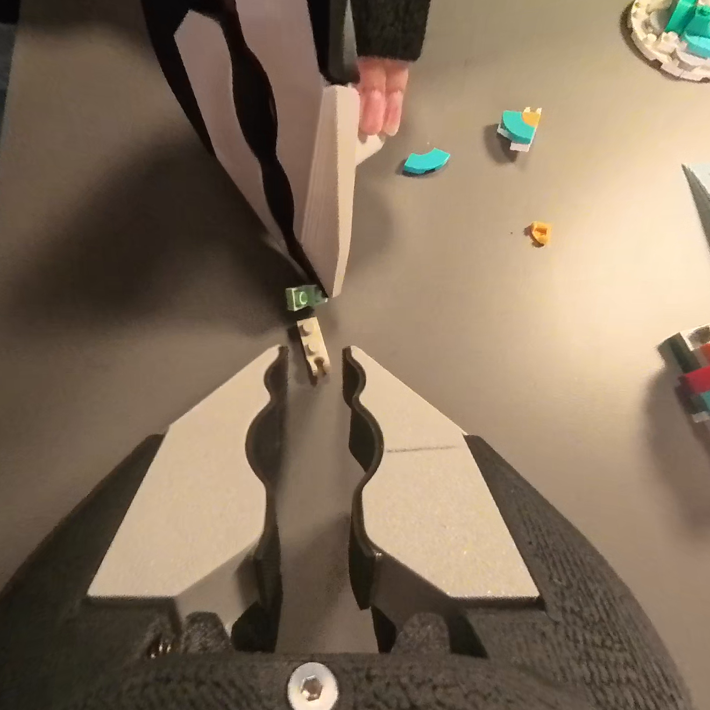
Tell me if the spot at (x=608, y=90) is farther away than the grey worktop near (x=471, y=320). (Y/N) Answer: Y.
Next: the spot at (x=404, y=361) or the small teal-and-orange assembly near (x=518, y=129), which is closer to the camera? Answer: The spot at (x=404, y=361).
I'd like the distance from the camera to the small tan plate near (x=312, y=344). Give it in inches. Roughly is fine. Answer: 6in.
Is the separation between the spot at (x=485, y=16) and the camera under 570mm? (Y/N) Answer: Y.
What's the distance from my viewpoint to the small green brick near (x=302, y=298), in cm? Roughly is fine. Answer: 16cm.
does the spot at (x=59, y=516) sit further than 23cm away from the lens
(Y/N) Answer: N.
